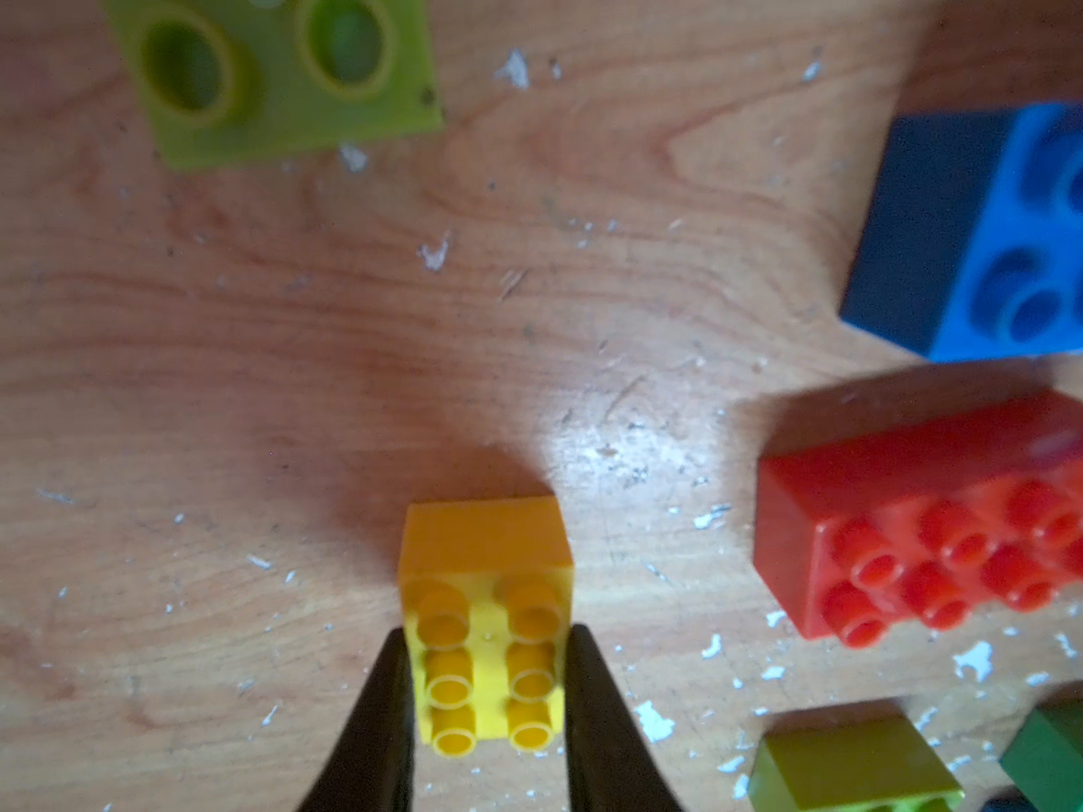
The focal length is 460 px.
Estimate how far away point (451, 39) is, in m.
0.062
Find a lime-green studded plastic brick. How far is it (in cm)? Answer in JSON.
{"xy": [853, 768], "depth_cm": 13.6}
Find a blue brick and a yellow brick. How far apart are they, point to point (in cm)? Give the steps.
Blue brick: at (993, 268), depth ≈ 6.3 cm
Yellow brick: at (483, 576), depth ≈ 8.0 cm
Gap across the image ≈ 8.5 cm
Depth gap = 8.0 − 6.3 = 1.7 cm
Total distance = √(gap across the image² + depth gap²) = √(8.5² + 1.7²) = 8.7 cm
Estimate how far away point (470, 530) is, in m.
0.089
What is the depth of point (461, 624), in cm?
8.2
